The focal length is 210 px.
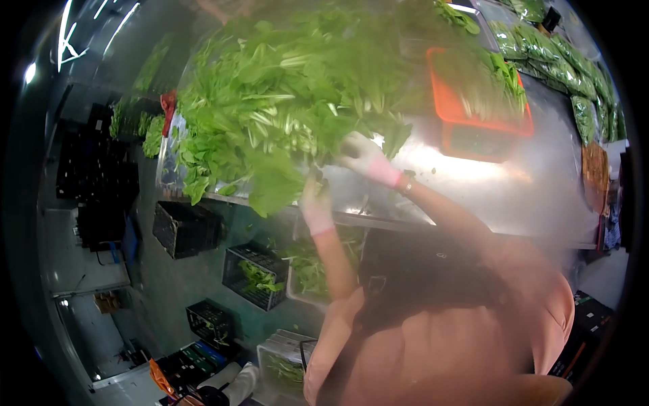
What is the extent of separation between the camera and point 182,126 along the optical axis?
2.784ft

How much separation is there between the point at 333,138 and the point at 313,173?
0.395 feet

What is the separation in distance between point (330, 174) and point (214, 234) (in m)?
1.369

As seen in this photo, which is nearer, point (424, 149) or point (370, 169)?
point (370, 169)

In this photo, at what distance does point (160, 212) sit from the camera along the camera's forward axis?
129.2 centimetres

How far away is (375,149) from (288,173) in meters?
0.183

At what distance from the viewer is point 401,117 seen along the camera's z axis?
1.664ft

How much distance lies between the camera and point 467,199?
1.447 feet

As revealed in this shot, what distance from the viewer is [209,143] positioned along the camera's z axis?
1.933ft

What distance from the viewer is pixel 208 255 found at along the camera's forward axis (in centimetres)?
164.2

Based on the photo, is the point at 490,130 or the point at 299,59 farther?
the point at 299,59

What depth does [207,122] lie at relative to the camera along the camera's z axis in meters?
0.519

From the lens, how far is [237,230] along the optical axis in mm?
1537

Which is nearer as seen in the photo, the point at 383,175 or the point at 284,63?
the point at 383,175

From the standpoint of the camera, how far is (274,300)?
125.7 centimetres

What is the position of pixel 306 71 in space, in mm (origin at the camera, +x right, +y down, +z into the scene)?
(-24, -341, 478)

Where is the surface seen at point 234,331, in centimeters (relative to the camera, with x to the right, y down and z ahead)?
(-74.3, 119.7, 151.4)

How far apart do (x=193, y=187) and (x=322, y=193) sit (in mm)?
549

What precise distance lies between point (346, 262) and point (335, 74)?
18.12 inches

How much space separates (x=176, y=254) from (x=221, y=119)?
120.2 centimetres

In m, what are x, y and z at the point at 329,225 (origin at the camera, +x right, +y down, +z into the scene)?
(0.028, 0.054, 0.444)
